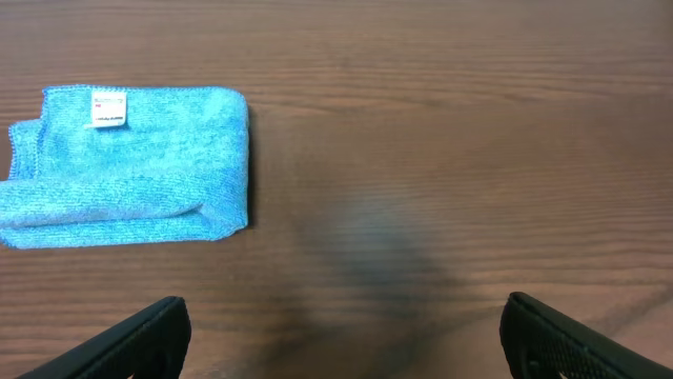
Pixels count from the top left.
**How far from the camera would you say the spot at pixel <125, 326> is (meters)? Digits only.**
0.075

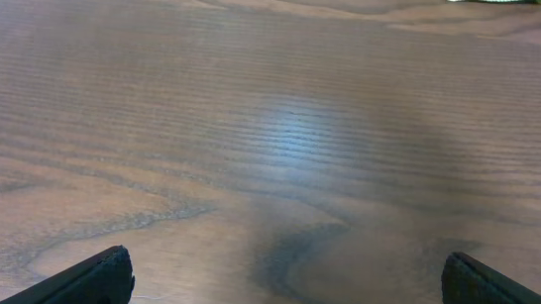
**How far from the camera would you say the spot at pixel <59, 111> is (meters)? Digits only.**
0.231

